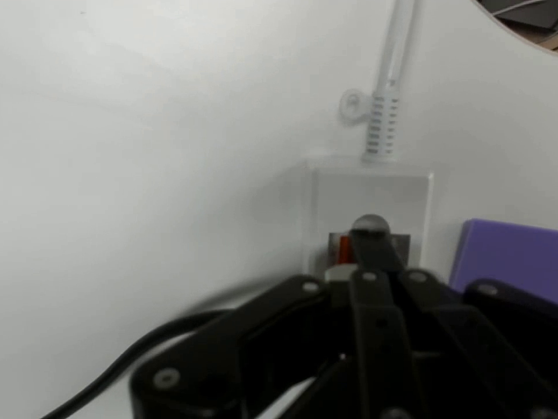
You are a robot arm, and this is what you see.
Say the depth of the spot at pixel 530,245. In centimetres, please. approximately 21.4 centimetres
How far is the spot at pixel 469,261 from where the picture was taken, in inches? approximately 8.5 inches
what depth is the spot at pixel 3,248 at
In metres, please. approximately 0.213 metres
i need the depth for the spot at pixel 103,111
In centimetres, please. approximately 19.7 centimetres
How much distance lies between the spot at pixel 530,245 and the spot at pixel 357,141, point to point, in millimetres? approximately 105 millimetres
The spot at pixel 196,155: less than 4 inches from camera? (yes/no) no
